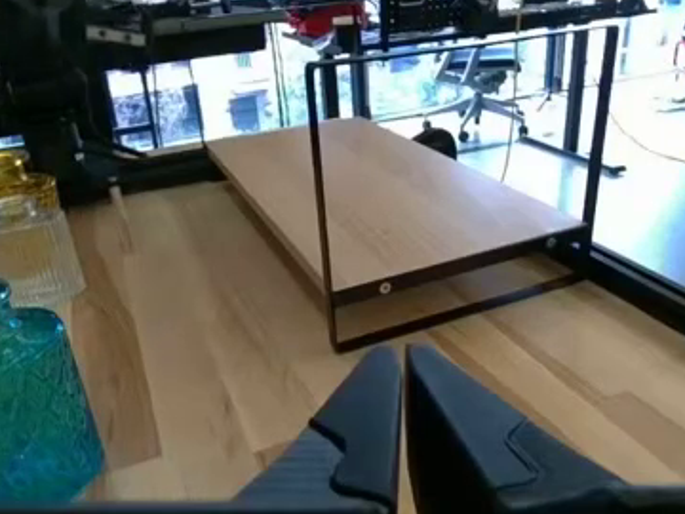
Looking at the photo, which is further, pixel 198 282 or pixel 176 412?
pixel 198 282

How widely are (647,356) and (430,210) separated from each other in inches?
7.43

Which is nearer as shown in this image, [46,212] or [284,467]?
[284,467]

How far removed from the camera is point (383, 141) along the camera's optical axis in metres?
0.666

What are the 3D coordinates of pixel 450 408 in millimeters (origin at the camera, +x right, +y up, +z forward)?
(14, -19, 78)

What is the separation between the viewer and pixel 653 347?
0.378 meters

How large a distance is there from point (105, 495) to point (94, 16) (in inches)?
15.68

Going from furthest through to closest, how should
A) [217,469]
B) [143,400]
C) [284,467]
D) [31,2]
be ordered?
[31,2] → [143,400] → [217,469] → [284,467]

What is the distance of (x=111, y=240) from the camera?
0.591m

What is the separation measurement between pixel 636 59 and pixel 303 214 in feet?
15.756

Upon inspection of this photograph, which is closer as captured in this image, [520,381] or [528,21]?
[520,381]

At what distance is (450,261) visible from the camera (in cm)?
40.6

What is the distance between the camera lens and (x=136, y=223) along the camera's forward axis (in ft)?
2.063

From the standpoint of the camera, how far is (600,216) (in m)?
2.674

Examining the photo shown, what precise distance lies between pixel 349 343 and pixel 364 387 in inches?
12.58

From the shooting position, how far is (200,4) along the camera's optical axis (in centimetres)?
114.5

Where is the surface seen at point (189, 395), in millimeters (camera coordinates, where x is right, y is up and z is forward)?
(-92, -83, 369)

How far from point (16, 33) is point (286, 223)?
9.63 inches

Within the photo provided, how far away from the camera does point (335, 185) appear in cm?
55.0

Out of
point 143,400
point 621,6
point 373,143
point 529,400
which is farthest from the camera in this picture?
point 621,6

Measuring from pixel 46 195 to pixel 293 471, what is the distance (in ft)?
1.583

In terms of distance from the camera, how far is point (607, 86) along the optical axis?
1.306 ft

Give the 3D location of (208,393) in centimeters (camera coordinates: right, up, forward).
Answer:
(-8.1, -8.2, 37.0)
